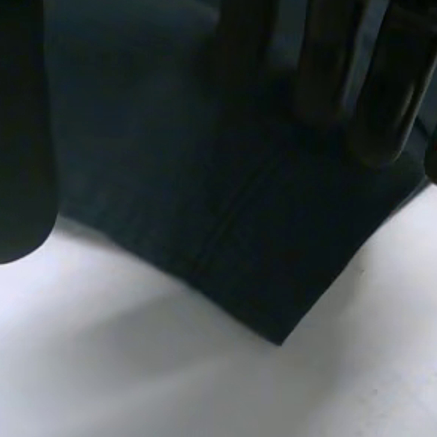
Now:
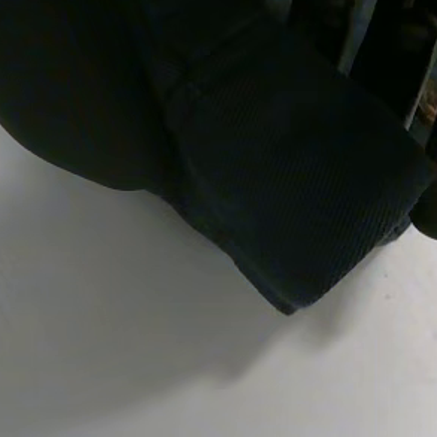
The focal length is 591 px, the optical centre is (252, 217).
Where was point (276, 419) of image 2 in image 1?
out of view
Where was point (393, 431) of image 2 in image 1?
out of view
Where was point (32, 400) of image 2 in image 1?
out of view
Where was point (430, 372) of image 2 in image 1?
out of view
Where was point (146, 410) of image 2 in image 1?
out of view
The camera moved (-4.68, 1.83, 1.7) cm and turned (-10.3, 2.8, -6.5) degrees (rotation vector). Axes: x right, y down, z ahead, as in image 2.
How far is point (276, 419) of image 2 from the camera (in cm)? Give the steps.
Match in image 1: out of view, so can't triangulate
Estimated depth ≈ 13.1 cm
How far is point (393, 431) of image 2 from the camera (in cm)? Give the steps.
Match in image 1: out of view, so can't triangulate
Estimated depth ≈ 14.3 cm
